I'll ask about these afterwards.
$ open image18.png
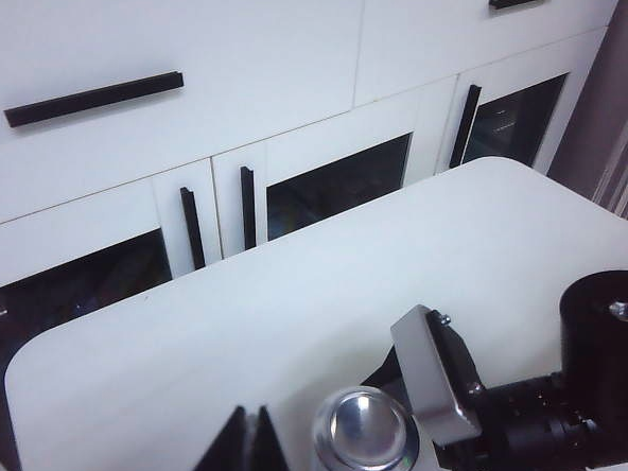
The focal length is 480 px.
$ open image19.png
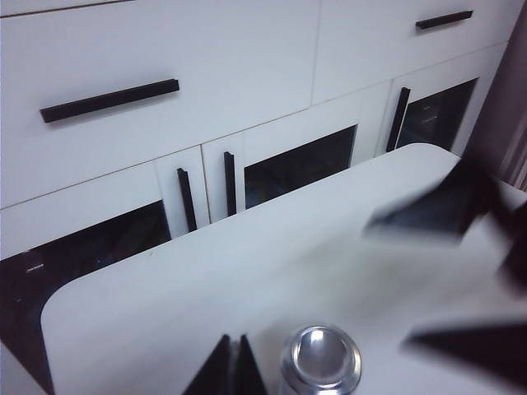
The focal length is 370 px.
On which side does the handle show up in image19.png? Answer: Left.
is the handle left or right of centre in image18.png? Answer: Left.
